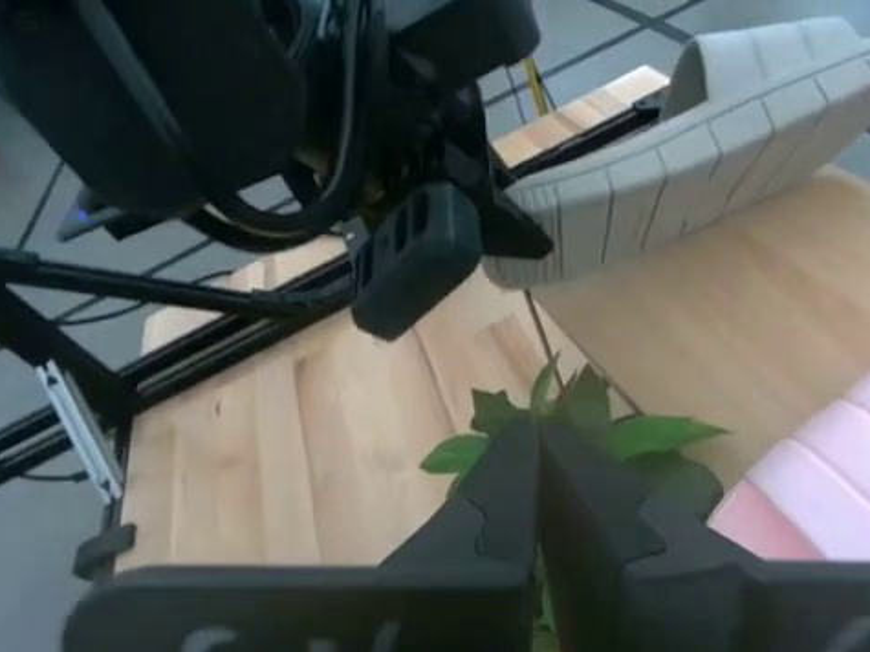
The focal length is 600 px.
To slide the plant at [641, 438] away from the resting grey slide at [784, 88], which way should I push it, right or left, from the camera's view?
1. right 2. left
Answer: 2
If I slice the image with a vertical cut through the gripper, which piece, right or left, would not contain the resting grey slide at [784, 88]?
1. left 2. right
Answer: 1
For the plant at [641, 438] to come early in a sideways sweep across the picture, which side should the sweep start on, right or left?
1. left 2. right
Answer: 2
